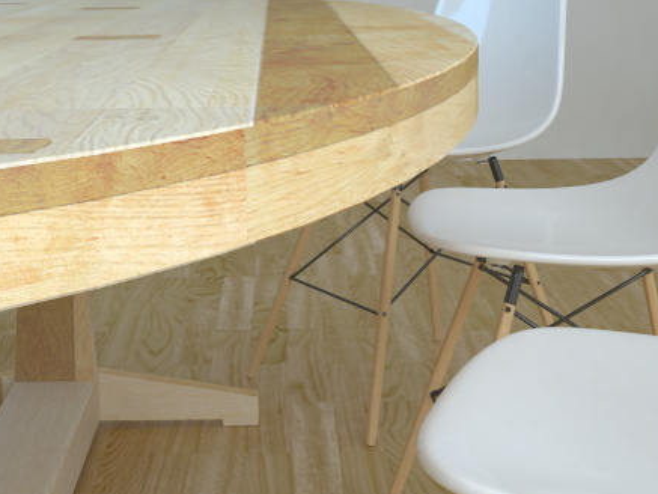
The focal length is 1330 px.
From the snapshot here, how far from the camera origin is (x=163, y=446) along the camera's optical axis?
2255 mm

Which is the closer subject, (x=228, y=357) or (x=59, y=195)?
(x=59, y=195)

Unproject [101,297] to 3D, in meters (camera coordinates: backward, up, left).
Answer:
(-3.15, -0.12, 0.53)

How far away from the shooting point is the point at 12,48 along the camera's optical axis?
1250 millimetres

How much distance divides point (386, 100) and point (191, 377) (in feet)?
5.84

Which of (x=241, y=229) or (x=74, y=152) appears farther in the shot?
(x=241, y=229)

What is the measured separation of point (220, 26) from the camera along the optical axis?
1.54 meters

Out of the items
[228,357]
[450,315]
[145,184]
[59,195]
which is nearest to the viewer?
[59,195]

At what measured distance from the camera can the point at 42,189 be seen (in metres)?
0.62

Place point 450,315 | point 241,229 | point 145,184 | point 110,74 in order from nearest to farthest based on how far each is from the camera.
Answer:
1. point 145,184
2. point 241,229
3. point 110,74
4. point 450,315

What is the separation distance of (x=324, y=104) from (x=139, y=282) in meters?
2.54

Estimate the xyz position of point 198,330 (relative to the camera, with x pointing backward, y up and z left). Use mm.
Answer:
(-2893, -176, 281)

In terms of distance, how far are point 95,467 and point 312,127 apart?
149 cm

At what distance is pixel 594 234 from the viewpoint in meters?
1.74

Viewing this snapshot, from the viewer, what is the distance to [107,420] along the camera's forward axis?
2368 mm

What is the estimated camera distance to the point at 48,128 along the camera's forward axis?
709 mm

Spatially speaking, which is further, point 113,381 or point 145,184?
point 113,381

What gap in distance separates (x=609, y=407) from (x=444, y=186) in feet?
11.3

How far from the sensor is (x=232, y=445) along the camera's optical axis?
2.26 m

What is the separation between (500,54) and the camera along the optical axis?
2.52 metres

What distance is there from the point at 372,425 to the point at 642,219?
0.67 metres

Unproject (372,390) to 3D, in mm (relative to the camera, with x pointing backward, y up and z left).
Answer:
(-2264, -233, -70)

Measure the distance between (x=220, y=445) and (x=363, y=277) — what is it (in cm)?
112
